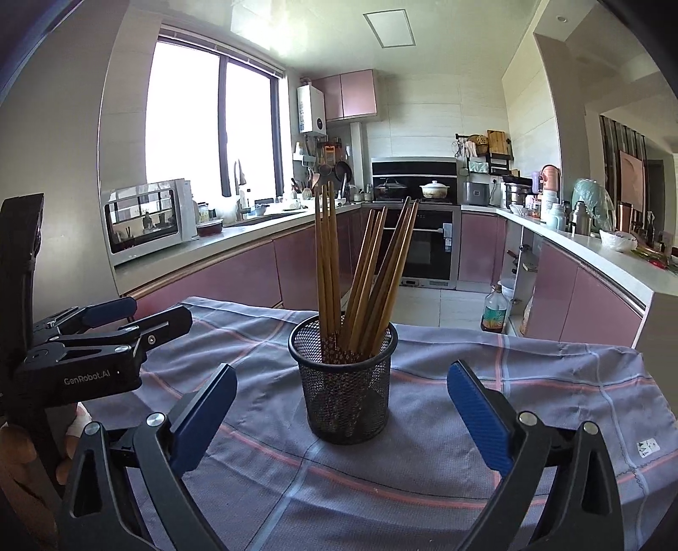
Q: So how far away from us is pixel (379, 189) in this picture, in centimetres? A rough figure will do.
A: Its depth is about 234 cm.
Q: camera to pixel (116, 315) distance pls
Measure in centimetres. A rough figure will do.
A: 17 cm or so.
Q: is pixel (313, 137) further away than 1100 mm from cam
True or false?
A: true
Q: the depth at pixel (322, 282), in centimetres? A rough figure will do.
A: It's 24 cm away.
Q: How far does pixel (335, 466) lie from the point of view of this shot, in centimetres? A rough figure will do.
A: It's about 19 cm away.
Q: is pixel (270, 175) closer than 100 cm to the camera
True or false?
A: false
